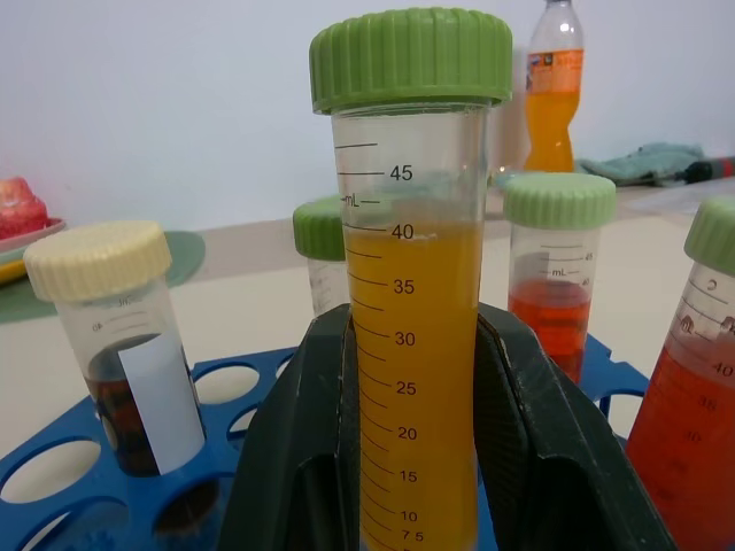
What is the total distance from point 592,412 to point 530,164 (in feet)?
1.763

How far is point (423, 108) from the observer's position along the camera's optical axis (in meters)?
0.070

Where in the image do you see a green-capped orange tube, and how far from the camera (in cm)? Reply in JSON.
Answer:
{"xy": [411, 300], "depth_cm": 7.8}

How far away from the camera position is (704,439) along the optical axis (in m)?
0.101

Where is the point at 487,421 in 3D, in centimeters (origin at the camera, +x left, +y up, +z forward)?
(-2.1, -2.5, 7.8)

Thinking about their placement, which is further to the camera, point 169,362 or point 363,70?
point 169,362

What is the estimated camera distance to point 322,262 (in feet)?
0.438

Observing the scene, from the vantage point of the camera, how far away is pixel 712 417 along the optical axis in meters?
0.099

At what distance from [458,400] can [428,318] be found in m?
0.018

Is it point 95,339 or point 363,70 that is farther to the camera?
point 95,339

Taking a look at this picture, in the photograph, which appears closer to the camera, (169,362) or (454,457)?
(454,457)

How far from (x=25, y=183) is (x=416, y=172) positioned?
0.539m

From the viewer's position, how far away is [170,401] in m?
0.140

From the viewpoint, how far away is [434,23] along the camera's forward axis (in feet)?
0.210

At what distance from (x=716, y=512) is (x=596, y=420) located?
0.074 metres

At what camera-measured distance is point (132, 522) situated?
126 millimetres

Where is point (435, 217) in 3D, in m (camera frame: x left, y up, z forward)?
(-0.011, 0.010, 0.075)

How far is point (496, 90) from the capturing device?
7.1 cm
